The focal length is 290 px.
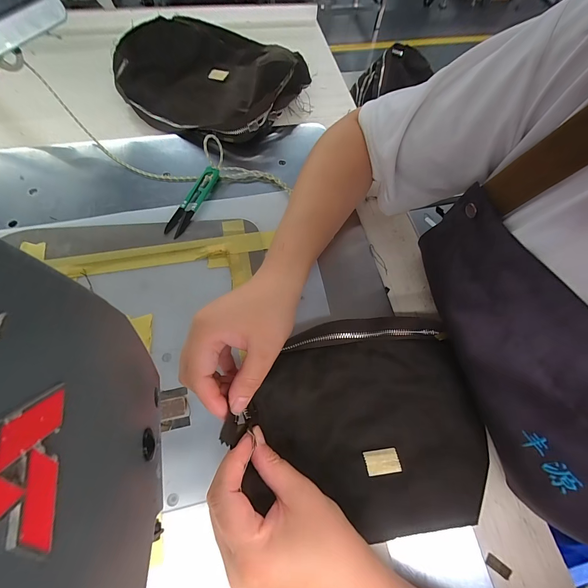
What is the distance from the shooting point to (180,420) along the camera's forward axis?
25.9 centimetres

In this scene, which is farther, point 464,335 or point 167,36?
point 167,36

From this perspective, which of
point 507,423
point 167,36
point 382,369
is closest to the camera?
point 507,423

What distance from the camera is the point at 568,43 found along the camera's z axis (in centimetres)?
17.9

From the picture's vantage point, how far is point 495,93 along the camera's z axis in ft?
0.705

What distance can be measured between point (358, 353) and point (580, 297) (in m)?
0.165

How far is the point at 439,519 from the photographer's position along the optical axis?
0.778 feet

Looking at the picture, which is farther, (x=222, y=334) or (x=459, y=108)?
(x=459, y=108)

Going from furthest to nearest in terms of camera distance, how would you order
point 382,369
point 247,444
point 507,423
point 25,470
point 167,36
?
point 167,36 → point 382,369 → point 507,423 → point 247,444 → point 25,470

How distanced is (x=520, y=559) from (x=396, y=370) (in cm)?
17.4

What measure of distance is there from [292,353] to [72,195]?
1.070ft

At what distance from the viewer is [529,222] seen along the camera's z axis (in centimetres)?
20.6

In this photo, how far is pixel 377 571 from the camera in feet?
0.598

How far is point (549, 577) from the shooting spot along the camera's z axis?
0.236 m

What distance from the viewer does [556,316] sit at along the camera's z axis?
205mm

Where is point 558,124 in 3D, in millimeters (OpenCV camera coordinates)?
(170, -109, 188)

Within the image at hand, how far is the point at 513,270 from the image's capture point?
0.219 m

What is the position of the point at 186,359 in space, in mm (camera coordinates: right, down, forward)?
(-78, 48, 212)

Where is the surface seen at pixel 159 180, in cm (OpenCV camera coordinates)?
(-16.8, -14.1, 36.4)

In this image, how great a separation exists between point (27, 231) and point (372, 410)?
40.9cm

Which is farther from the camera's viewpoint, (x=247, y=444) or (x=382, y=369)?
(x=382, y=369)

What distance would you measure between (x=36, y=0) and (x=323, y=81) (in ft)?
1.227

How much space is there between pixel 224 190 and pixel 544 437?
1.262 ft
